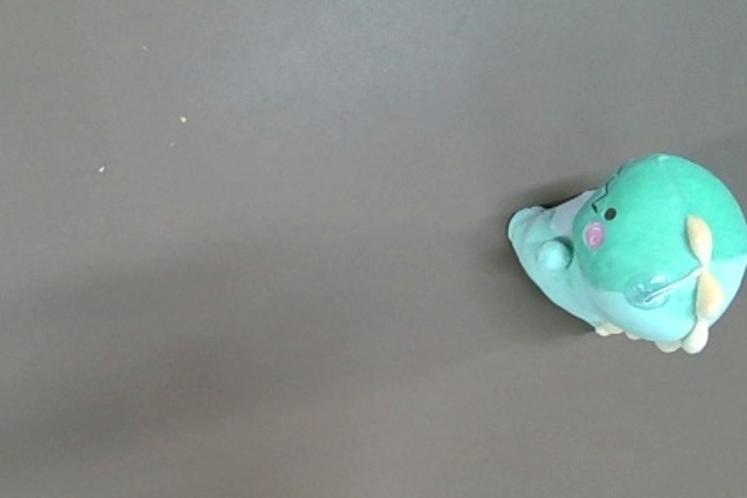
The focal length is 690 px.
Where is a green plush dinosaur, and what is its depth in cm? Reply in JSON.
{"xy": [634, 251], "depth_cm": 42.8}
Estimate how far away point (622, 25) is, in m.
0.547
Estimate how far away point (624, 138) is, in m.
0.570
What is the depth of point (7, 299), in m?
0.600
